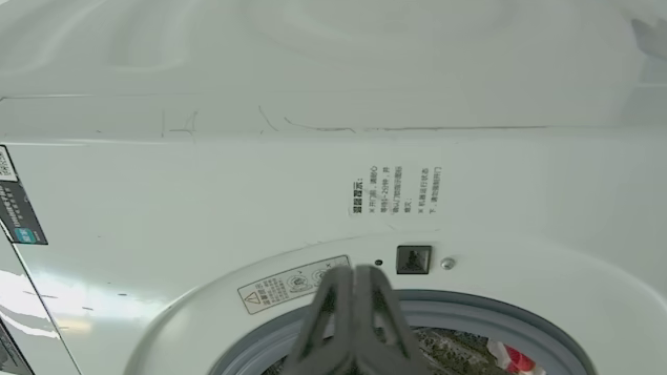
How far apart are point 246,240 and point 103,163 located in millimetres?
86

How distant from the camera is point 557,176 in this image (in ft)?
0.906

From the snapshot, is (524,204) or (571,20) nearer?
(524,204)

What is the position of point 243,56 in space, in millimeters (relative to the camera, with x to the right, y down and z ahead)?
(-62, -89, 368)

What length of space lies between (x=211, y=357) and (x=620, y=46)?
375 millimetres

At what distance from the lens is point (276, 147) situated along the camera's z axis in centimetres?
27.1

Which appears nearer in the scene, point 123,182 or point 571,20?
point 123,182

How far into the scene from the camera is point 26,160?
10.98 inches

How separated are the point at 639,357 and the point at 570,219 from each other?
0.599 ft

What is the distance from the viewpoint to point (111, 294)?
330 mm

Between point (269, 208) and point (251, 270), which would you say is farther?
point (251, 270)

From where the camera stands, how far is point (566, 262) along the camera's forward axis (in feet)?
1.082

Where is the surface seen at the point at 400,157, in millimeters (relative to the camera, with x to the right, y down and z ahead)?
(35, -16, 272)

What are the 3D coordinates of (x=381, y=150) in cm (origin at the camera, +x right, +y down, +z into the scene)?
(2.5, -1.9, 27.0)

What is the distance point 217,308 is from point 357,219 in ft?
0.441

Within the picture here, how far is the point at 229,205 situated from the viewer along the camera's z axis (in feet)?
0.953

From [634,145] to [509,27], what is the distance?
18.3 cm

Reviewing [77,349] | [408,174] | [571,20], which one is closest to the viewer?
[408,174]

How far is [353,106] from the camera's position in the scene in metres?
0.291

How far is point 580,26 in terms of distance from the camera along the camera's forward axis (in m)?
0.417

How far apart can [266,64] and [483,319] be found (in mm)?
230

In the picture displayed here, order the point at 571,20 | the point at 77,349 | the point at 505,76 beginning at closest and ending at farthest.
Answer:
1. the point at 505,76
2. the point at 77,349
3. the point at 571,20

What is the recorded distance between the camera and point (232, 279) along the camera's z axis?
0.344m
